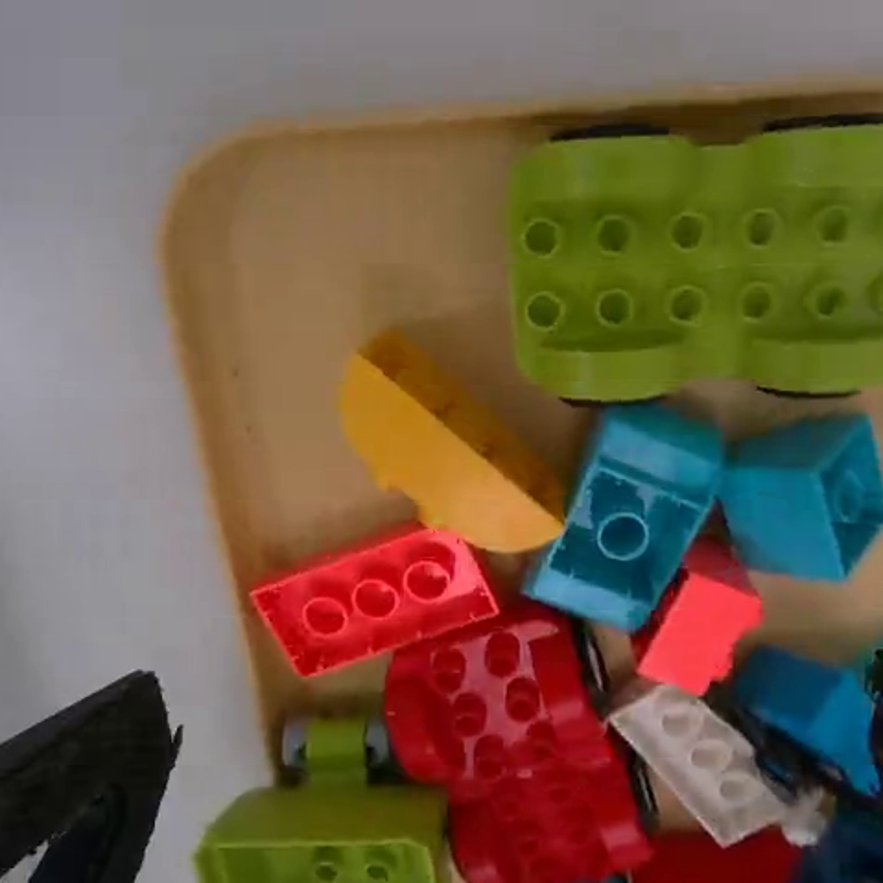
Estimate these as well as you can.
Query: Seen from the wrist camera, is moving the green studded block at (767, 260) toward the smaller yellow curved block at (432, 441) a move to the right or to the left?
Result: left
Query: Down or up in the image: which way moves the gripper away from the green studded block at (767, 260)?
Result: down
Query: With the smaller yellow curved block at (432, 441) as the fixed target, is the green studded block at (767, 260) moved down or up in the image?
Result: down
